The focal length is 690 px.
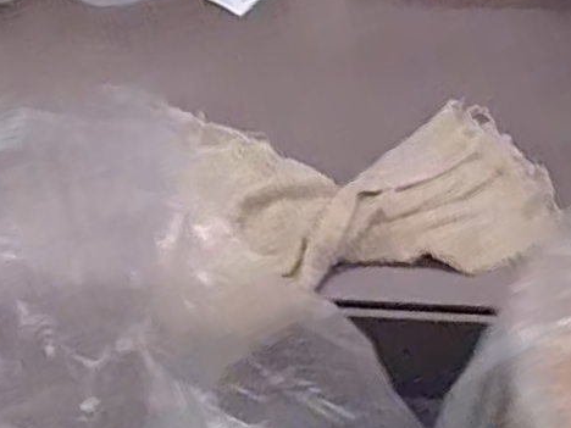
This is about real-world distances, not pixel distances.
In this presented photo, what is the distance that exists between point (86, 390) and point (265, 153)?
26.1 cm

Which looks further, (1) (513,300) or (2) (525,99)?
(2) (525,99)

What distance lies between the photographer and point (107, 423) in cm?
31.9

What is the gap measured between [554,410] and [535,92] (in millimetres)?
539

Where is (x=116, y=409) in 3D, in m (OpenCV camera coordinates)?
(-0.072, 0.084, 0.325)

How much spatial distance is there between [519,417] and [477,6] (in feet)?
1.72

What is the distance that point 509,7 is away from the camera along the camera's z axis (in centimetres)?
64.8

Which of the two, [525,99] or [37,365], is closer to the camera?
[37,365]

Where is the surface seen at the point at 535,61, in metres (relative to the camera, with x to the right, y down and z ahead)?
(0.260, -0.159, 0.674)

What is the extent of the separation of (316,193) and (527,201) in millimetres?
159

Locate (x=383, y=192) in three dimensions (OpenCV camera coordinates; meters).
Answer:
(0.074, -0.017, 0.500)

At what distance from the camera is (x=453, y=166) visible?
51.8 cm

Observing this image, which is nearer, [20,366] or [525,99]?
[20,366]

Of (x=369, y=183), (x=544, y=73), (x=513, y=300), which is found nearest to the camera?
(x=513, y=300)

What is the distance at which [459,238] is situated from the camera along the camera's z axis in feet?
1.60

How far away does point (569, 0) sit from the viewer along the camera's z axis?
63.5 cm

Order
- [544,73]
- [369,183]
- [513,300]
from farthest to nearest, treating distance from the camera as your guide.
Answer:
[544,73] > [369,183] > [513,300]

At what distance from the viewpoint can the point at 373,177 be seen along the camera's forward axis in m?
0.51

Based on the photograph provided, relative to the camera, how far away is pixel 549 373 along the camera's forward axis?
0.21m

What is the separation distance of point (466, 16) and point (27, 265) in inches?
19.53

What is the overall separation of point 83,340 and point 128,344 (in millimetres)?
20

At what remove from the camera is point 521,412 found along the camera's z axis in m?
0.22

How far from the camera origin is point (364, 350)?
357 mm
